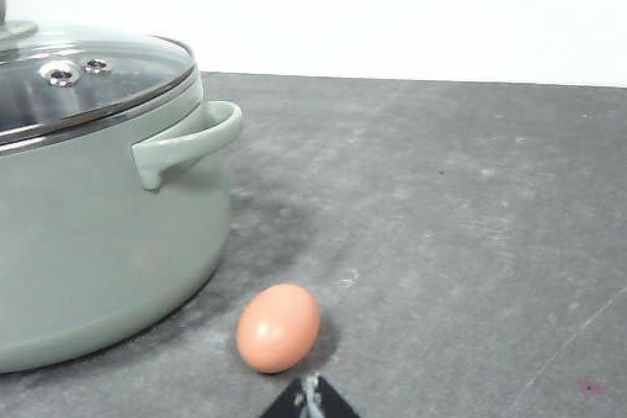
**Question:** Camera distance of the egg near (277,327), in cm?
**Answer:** 29.2

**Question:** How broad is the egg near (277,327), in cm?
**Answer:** 5.3

